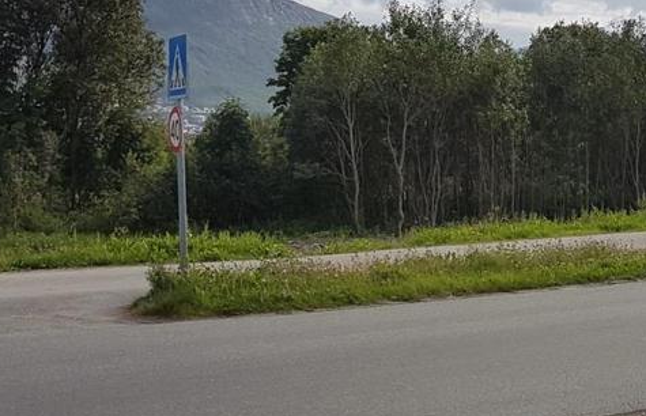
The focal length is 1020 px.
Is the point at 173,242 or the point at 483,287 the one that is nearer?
the point at 483,287

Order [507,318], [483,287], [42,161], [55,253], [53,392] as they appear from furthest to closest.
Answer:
1. [42,161]
2. [55,253]
3. [483,287]
4. [507,318]
5. [53,392]

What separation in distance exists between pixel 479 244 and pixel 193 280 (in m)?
8.97

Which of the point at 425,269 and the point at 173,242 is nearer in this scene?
the point at 425,269

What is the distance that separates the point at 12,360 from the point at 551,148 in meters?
36.9

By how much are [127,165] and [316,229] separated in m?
7.83

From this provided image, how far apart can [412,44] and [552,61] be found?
23.8 feet

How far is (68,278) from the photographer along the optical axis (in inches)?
636

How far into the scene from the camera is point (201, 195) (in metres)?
42.2

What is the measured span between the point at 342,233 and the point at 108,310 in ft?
80.0

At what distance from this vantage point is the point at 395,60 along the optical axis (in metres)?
39.8

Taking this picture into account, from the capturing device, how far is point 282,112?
157 ft

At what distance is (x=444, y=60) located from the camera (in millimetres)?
39927

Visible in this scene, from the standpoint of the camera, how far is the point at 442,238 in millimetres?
21277

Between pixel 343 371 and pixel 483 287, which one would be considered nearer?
pixel 343 371

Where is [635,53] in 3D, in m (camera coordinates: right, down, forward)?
(13.05, -6.44, 42.18)

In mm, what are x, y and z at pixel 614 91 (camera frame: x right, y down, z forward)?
(12197, -4875, 42363)

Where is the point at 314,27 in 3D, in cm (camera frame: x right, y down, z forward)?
(-35, -869, 4996)

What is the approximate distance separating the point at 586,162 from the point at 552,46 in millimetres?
5213

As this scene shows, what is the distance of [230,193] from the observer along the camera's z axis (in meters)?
42.3

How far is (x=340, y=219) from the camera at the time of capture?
141ft

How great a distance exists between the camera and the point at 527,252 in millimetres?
16701

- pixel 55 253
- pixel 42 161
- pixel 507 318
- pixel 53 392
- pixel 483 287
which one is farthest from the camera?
pixel 42 161
